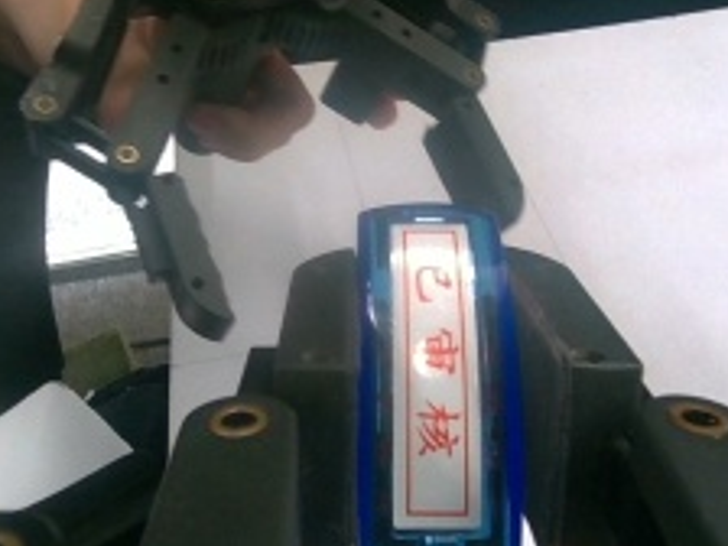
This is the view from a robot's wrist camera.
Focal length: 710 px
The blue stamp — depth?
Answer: Approximately 84 mm.
